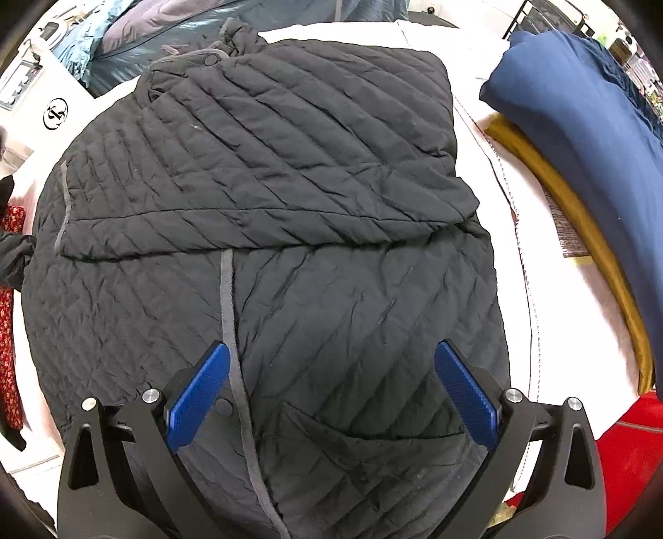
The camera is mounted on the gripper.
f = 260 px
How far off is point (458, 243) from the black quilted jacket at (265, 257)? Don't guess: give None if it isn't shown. 7.1 inches
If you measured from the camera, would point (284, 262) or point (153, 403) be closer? point (153, 403)
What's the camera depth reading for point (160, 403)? 2.5 inches
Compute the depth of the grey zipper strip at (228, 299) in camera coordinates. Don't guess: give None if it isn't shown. 8.2 inches
